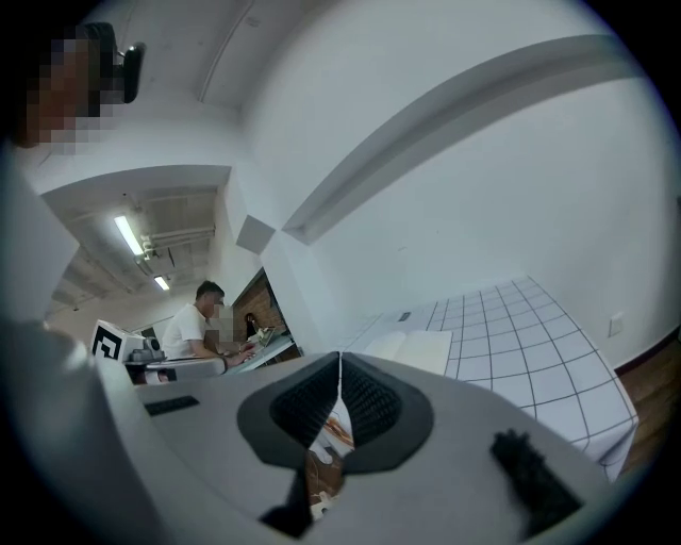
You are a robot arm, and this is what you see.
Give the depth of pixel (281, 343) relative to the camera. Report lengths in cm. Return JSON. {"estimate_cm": 119.9}
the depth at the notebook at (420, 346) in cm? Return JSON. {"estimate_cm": 38.9}
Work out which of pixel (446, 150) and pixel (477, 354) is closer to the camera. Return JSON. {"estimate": "pixel (477, 354)"}
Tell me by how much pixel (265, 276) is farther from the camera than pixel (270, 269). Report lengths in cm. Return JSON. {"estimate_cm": 52.0}
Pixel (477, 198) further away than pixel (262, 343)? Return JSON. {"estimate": false}
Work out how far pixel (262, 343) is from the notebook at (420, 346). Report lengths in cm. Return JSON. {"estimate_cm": 136.9}
